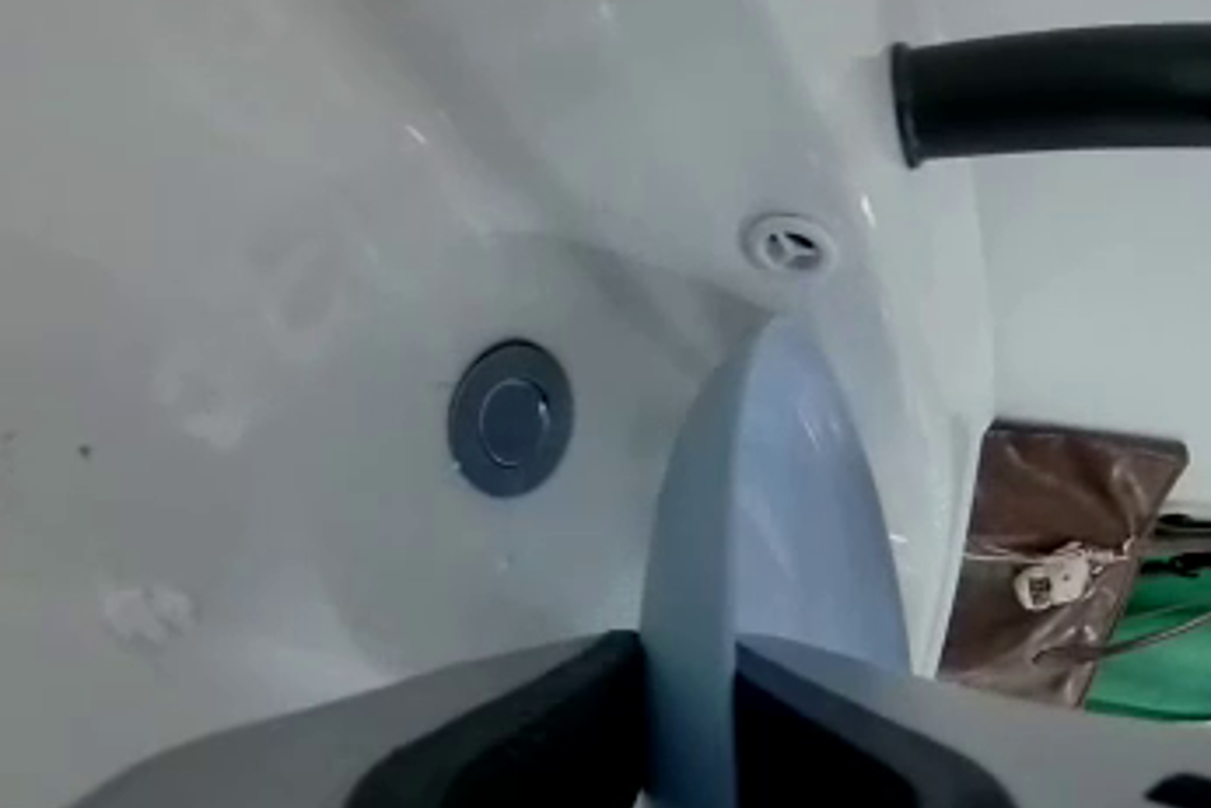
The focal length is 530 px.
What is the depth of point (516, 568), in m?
0.20
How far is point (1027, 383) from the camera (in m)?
0.41
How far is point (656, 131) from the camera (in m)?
0.15
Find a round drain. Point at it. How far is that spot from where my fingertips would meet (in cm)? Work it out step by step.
Where the fingertips would meet: at (694, 620), depth ≈ 11.0 cm
Round drain: at (516, 417), depth ≈ 19.8 cm
Ahead = object depth − fingertip depth = 19.8 − 11.0 = 8.8 cm
Right of the fingertips ≈ -6.3 cm
Down from the fingertips ≈ -3.8 cm
Total distance = √(ahead² + right² + down²) = √(8.8² + (-6.3)² + (-3.8)²) = 11.5 cm
